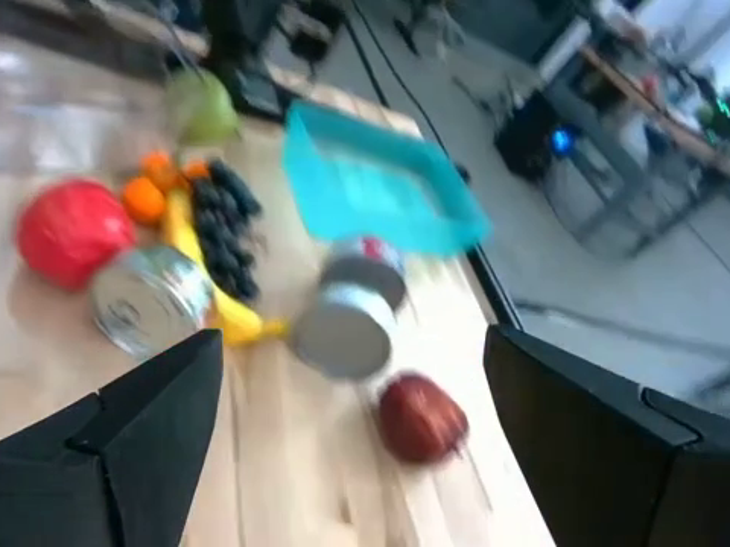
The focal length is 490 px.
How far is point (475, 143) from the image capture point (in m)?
3.593

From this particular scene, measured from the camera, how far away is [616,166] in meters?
3.339

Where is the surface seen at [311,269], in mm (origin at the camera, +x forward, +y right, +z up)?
(526, -59, 4)

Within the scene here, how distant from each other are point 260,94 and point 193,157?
177 mm

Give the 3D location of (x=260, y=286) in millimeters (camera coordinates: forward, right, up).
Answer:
(471, -101, -12)

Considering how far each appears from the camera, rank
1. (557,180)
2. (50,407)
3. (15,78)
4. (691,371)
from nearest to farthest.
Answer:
(50,407) → (15,78) → (691,371) → (557,180)

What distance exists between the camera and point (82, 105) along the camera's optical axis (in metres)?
0.504

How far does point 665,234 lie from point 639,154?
0.580m

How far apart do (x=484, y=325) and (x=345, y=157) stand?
0.304 meters

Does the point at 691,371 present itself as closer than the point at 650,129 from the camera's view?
Yes

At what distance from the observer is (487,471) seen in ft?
1.543

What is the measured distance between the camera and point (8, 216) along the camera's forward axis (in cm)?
37.3

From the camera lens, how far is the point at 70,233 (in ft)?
1.045

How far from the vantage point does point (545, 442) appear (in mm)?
88

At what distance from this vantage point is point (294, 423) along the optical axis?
0.394 metres

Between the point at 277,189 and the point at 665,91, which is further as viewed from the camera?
the point at 665,91

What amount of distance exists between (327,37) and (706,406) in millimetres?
2952

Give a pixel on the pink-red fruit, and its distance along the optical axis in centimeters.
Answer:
(70,230), 31.8 centimeters
